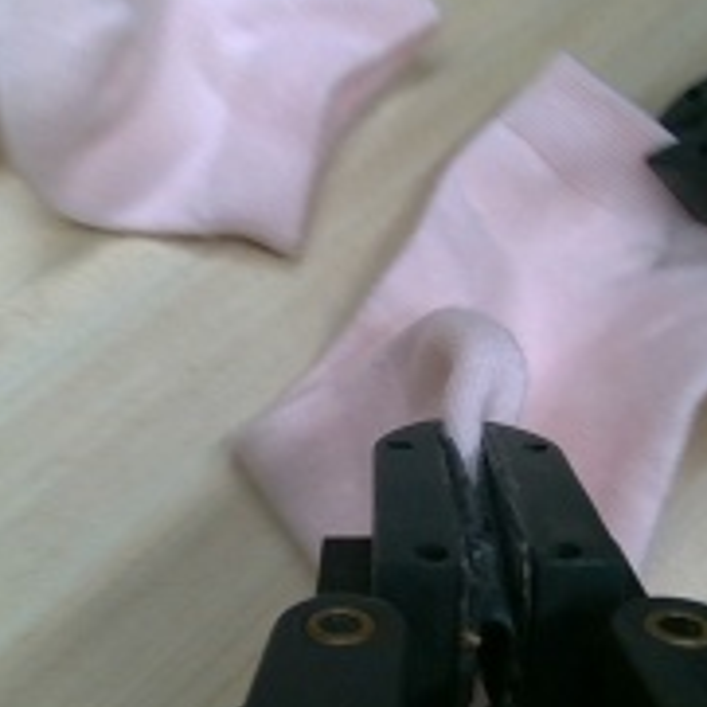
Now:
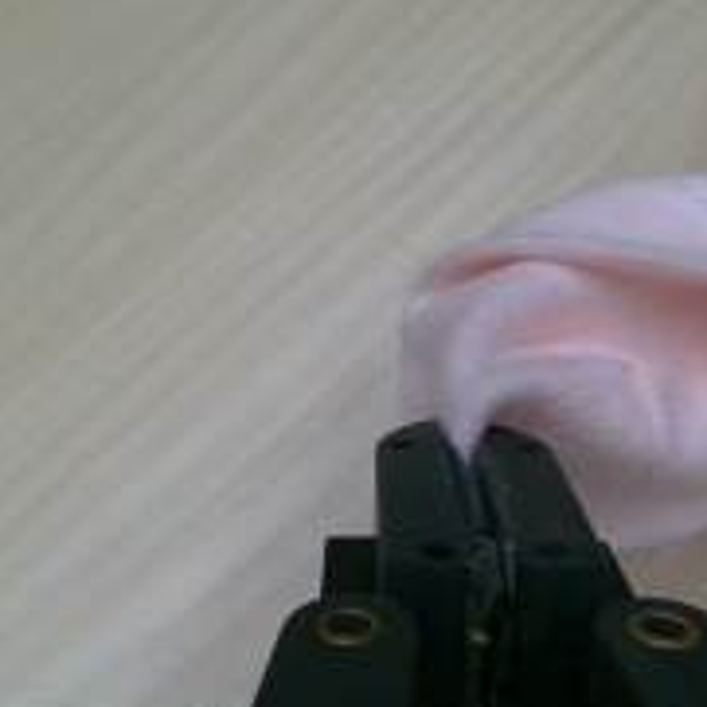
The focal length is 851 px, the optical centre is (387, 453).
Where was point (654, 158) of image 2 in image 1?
out of view
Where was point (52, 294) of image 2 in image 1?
out of view
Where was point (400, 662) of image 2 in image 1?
on the gripper
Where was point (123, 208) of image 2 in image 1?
out of view
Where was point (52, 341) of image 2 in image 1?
out of view
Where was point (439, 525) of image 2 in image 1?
on the gripper
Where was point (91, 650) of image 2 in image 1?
out of view
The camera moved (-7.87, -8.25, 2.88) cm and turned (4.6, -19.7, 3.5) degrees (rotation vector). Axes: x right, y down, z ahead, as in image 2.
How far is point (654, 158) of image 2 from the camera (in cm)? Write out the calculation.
Match in image 1: out of view, so can't triangulate
Depth ≈ 18.4 cm
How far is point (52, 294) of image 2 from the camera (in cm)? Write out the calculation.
Match in image 1: out of view, so can't triangulate
Depth ≈ 18.7 cm
